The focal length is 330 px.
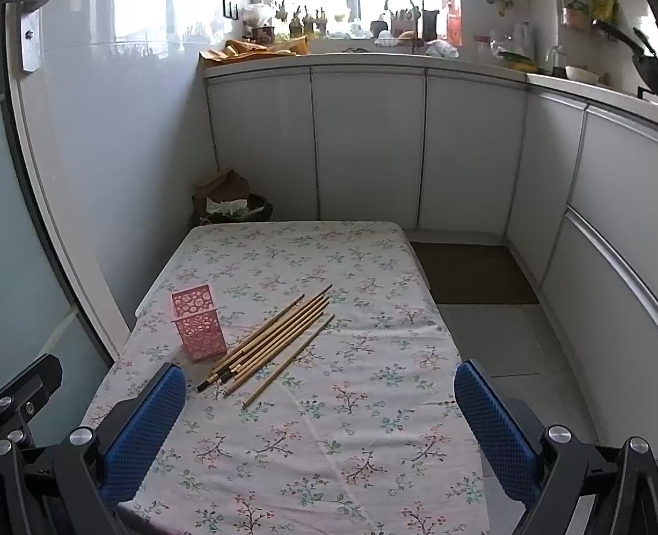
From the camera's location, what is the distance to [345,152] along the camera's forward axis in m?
1.165

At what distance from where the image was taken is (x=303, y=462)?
36.8cm

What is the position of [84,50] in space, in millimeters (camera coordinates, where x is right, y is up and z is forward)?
(-519, 473, 445)

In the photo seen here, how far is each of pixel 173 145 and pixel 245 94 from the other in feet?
1.144

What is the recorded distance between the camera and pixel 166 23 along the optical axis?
0.716 meters

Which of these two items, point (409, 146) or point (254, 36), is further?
point (254, 36)

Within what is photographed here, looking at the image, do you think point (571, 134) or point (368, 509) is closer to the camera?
point (368, 509)

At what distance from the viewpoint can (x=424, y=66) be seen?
954 mm

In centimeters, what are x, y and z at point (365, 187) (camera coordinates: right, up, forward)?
(13.8, 30.4, 123.5)

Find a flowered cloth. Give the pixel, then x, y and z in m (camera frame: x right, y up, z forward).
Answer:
(327, 445), at (-0.001, -0.231, 0.389)

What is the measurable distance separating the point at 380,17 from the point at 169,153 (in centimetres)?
127.3

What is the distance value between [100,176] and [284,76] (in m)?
0.720

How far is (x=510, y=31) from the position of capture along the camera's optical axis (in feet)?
3.742

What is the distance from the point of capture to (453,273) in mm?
1210

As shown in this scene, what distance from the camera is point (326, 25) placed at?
136.8 cm

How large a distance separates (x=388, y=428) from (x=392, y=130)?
1001 mm

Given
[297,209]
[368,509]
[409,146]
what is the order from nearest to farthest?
[368,509]
[409,146]
[297,209]

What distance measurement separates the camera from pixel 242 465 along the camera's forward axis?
0.361 metres
